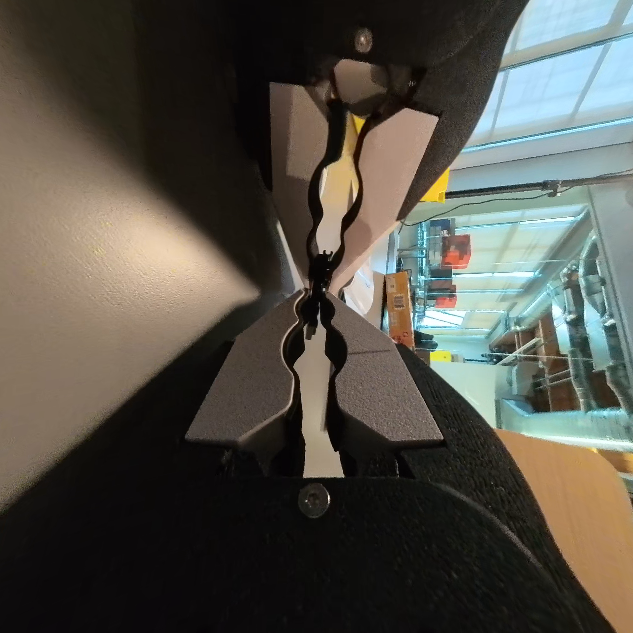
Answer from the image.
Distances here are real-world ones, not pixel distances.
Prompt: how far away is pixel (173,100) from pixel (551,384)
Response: About 649.4 cm, straight-line.

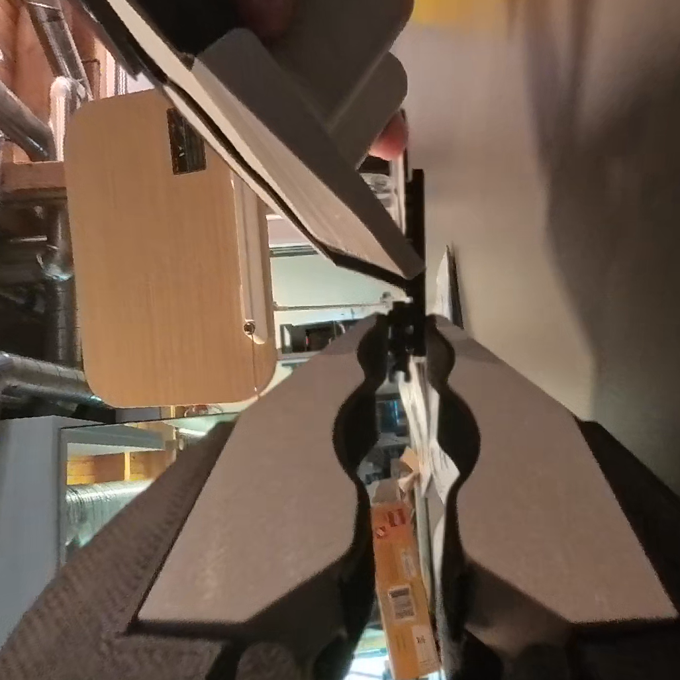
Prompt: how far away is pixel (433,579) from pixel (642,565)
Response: About 44.7 cm, straight-line.

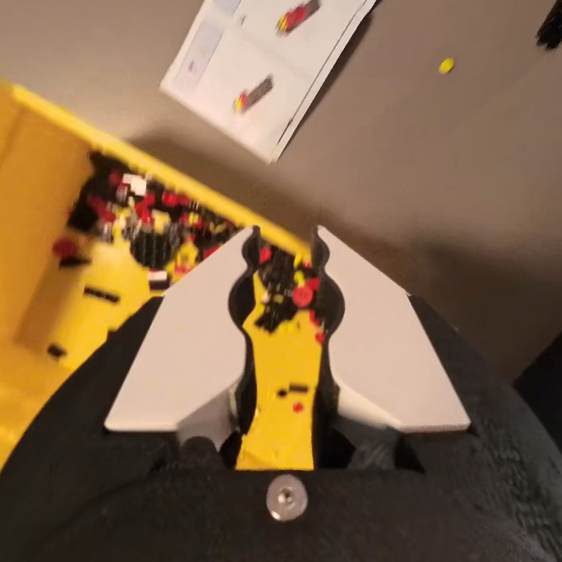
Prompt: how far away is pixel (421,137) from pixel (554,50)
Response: About 11.8 cm, straight-line.

